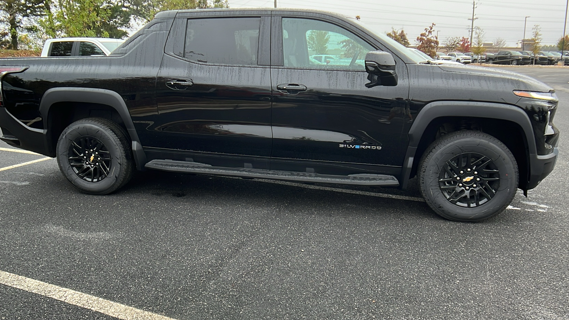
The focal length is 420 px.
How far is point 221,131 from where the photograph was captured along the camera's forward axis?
3.93 metres

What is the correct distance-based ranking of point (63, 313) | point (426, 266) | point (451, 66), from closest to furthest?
point (63, 313) → point (426, 266) → point (451, 66)

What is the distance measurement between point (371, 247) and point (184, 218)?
1.67m

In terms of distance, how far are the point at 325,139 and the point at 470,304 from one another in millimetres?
1782

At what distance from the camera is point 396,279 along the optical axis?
2.78m

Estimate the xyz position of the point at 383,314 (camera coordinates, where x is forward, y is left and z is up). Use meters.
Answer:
(2.40, -0.56, -0.89)

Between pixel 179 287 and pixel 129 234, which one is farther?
pixel 129 234

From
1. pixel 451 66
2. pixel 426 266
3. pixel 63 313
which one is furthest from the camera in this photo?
pixel 451 66

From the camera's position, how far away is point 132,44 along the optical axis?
4.10 m

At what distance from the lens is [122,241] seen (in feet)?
10.6

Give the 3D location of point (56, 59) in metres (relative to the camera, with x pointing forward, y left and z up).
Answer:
(4.16, 2.33, 1.02)

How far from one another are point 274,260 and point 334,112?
1439mm

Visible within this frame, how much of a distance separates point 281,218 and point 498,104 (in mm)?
2070

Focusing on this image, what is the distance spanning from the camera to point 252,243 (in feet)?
10.7

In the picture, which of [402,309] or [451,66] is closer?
[402,309]

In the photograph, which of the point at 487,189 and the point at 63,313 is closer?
the point at 63,313

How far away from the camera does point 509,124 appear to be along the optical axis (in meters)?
3.65

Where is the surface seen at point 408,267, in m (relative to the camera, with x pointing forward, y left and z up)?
(2.94, -0.87, -0.75)

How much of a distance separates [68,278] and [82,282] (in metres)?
0.13

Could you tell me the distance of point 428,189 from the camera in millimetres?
3783

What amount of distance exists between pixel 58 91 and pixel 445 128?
3.77 m

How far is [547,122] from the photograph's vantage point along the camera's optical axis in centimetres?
355

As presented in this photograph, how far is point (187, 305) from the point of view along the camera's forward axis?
7.97 ft
